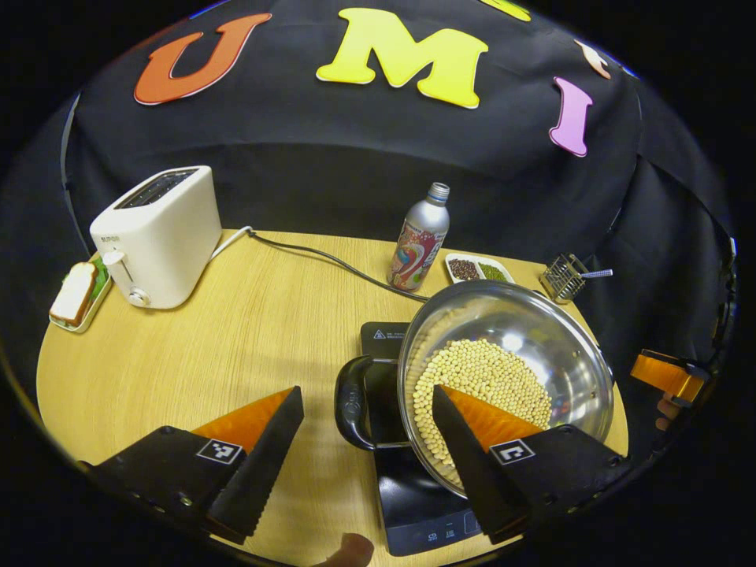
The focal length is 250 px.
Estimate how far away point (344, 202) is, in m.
0.501
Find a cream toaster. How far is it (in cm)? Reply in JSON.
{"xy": [160, 237], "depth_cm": 19.8}
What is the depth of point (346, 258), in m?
0.419
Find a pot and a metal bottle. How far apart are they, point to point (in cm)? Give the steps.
Pot: pixel (565, 346), depth ≈ 23.4 cm
Metal bottle: pixel (421, 237), depth ≈ 31.1 cm
Gap in the image plane ≈ 23.1 cm
Depth gap = 31.1 − 23.4 = 7.7 cm
Total distance = √(gap in the image plane² + depth gap²) = √(23.1² + 7.7²) = 24.3 cm
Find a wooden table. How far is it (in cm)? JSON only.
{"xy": [226, 338], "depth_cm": 26.1}
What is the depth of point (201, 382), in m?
0.211
